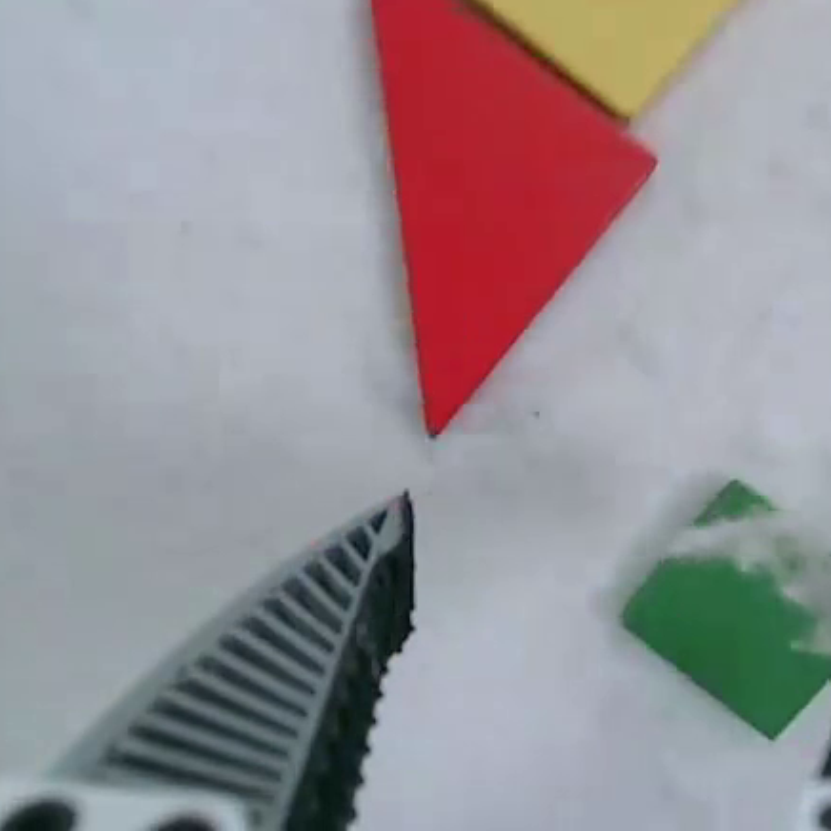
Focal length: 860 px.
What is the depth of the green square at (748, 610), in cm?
15.9
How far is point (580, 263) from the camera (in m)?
0.163
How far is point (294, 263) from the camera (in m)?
0.172
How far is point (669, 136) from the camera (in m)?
0.160
